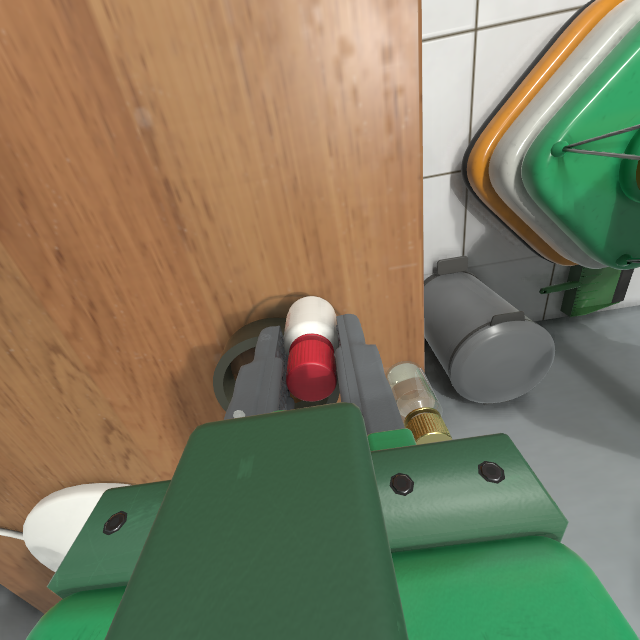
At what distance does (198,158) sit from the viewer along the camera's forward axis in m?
0.17

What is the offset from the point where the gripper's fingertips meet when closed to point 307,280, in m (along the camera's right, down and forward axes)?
(-0.005, -0.039, 0.050)

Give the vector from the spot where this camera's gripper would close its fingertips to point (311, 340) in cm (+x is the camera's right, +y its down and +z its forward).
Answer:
(0.0, -0.3, -2.4)

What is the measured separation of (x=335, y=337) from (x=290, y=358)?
0.082ft

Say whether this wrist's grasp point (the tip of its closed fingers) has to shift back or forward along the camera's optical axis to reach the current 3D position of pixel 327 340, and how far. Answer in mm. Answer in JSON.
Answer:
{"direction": "back", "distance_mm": 18}

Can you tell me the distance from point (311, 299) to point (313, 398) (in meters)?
0.06

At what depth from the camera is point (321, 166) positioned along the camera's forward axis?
175 mm

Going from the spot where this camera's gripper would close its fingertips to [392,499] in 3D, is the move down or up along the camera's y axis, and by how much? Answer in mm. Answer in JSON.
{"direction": "down", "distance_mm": 23}

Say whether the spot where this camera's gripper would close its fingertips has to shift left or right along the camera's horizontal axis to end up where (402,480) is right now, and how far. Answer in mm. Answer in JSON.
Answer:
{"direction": "right", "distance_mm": 20}

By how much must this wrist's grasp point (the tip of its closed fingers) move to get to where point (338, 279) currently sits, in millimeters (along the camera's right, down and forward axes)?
(16, -39, 51)

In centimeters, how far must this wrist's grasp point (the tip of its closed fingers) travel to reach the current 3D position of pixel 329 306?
2.2

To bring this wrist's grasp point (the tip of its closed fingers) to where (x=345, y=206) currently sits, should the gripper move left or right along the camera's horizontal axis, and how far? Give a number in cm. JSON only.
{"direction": "right", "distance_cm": 1.9}

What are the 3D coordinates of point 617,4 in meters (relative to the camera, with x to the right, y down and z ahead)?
(0.588, -0.624, 0.609)

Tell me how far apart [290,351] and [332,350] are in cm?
2.0

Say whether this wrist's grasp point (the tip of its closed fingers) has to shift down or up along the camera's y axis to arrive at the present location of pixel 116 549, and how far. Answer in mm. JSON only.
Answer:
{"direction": "down", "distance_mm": 33}

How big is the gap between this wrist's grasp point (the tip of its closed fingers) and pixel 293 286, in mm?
65

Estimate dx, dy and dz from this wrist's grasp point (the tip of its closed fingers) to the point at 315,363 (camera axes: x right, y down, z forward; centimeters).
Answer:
(0.2, 0.5, -3.8)

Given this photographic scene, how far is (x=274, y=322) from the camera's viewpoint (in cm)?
21.5

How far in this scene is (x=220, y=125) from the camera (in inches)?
6.48

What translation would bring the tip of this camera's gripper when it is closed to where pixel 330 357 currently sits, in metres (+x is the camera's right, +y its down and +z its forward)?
(0.008, 0.004, -0.029)
